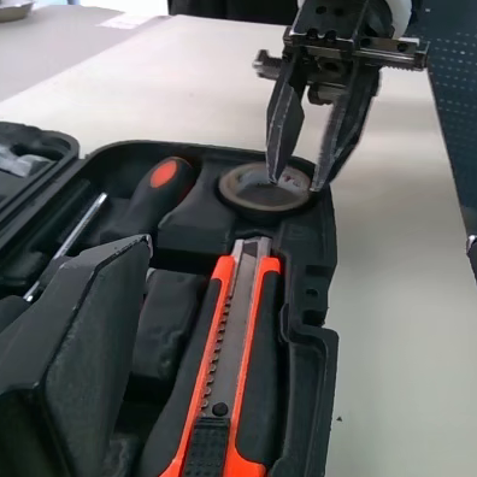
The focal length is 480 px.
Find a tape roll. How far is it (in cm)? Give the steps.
Pixel: (264, 189)
Edge pixels: (218, 185), (310, 196)
Size in the image = sqrt((310 - 218)**2 + (196 - 185)**2) = 93 px
Actual size ~ 4.9 cm
Depth = focal length * actual size / size in the image = 480 * 4.9 / 93 = 25.3 cm
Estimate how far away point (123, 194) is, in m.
0.262
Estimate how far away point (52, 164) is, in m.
0.257
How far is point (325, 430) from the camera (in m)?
0.142
